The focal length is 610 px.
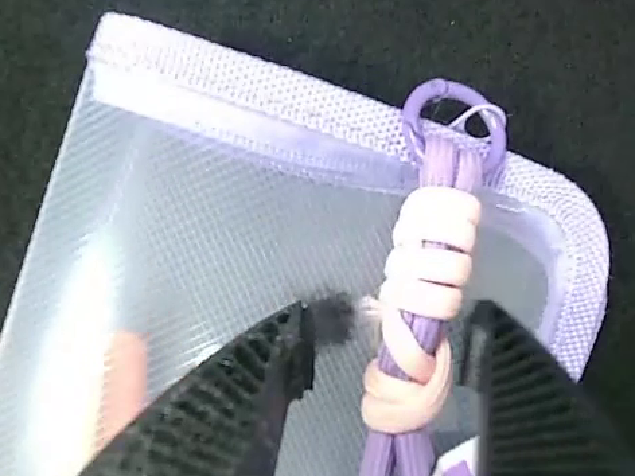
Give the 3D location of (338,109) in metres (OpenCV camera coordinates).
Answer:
(0.005, -0.028, 0.135)

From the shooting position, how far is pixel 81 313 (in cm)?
15.2

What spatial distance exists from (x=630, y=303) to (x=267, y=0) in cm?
11.5

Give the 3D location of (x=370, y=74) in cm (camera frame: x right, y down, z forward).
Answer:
(1.3, -4.0, 14.9)

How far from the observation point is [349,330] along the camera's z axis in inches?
5.66

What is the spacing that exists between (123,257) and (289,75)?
5.9cm

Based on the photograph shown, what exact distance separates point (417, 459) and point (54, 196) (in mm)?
108

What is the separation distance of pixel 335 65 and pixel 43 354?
3.96 inches

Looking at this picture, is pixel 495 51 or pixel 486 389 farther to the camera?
pixel 495 51

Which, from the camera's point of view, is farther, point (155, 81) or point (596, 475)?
point (155, 81)

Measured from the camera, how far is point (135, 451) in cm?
9.3

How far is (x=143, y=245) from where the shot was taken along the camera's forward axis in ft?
0.491

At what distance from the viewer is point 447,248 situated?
12.4 centimetres

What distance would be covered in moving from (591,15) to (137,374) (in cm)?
13.9

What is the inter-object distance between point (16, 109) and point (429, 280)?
0.373ft

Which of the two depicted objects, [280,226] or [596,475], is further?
[280,226]

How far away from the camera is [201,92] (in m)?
0.140

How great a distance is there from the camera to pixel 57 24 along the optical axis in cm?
15.9

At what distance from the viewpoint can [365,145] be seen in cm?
13.5

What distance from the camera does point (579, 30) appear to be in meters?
0.143

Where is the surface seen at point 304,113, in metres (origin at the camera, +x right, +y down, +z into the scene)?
(-0.003, -0.028, 0.136)
